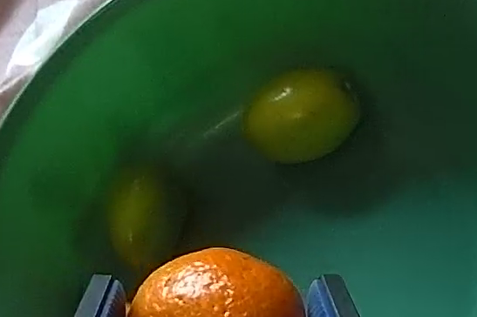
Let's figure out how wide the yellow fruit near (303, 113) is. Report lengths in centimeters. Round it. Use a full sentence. For the yellow fruit near (303, 113), the width is 4 centimeters.
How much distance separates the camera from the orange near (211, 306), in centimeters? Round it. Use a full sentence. The range from the camera to the orange near (211, 306) is 11 centimeters.
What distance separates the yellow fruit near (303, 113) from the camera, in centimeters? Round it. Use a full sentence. Measured from the camera, the yellow fruit near (303, 113) is 19 centimeters away.
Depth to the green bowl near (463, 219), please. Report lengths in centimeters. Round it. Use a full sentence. From the lens, the green bowl near (463, 219) is about 17 centimeters away.
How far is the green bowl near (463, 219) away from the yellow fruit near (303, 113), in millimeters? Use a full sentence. A string stretched from the green bowl near (463, 219) to the yellow fruit near (303, 113) would measure 69 millimeters.
